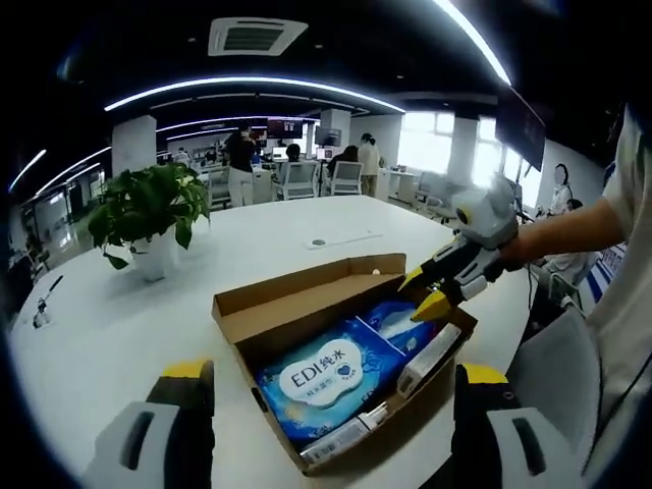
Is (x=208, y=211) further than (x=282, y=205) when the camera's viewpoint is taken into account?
No

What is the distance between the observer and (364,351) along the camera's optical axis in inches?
10.54

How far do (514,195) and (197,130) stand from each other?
7.209m

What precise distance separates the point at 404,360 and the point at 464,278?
0.129 meters

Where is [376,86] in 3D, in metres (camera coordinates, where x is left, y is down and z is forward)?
(-0.897, -3.992, 3.473)

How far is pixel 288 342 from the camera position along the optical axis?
25.3 cm

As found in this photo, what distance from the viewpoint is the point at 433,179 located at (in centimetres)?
400.5

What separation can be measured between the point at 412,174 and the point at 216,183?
12.957 ft

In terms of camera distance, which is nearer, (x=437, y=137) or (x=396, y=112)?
(x=437, y=137)

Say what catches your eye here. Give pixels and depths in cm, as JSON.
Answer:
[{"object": "shoe box", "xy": [306, 316], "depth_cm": 25.6}, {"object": "white table", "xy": [153, 307], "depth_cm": 33.8}]

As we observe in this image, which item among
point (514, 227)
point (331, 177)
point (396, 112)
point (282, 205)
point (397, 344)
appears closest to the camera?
point (514, 227)

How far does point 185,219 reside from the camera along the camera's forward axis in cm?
40.9

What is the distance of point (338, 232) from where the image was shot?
0.745 m

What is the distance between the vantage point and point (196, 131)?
4414 mm

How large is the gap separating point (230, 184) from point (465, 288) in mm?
2898

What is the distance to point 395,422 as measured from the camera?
0.213 meters

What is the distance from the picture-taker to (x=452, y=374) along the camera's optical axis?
0.273 m

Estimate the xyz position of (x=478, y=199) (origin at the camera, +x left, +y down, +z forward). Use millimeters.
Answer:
(-161, -75, 196)
